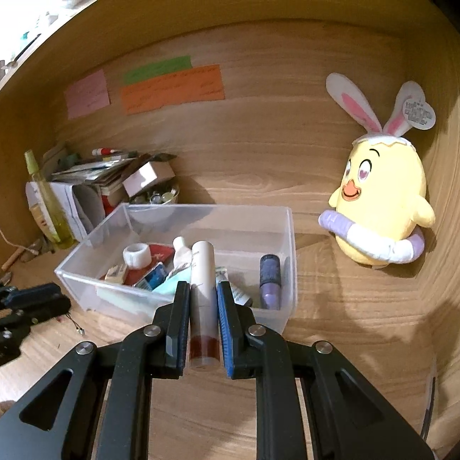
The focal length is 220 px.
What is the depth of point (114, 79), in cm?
33.6
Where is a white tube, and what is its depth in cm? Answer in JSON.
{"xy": [203, 345], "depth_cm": 9.4}
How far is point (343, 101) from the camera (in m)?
0.224
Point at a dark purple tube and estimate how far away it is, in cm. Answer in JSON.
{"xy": [270, 267], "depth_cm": 24.6}
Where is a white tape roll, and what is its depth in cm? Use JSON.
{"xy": [136, 254], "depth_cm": 28.6}
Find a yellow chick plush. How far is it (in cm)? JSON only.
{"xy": [380, 203], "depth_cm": 18.2}
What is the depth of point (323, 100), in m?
0.253
